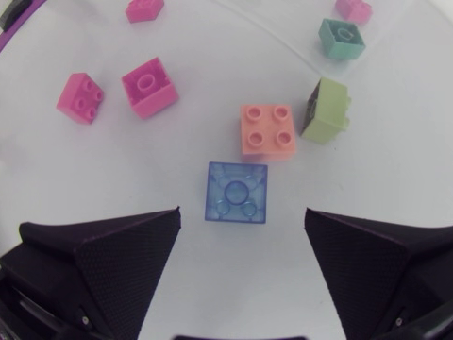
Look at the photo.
[request] 2 cm wide hole, the blue brick at (236, 196) pass or not
True or false?
[reply] False.
[request] Please report the distance between the lens and the glossy square pink brick at (152, 93). Report lengths in centimetres.
[reply] In camera coordinates, the glossy square pink brick at (152, 93) has a depth of 12.3 cm.
[request] In this picture, how far from the camera is the orange brick at (267, 121) (centimetres)?
[reply] From where the picture was taken, the orange brick at (267, 121) is about 12.4 cm away.
[request] What's the z-distance of the blue brick at (236, 196) from the camera (centimetres)?
[reply] The z-distance from the camera to the blue brick at (236, 196) is 11.1 cm.
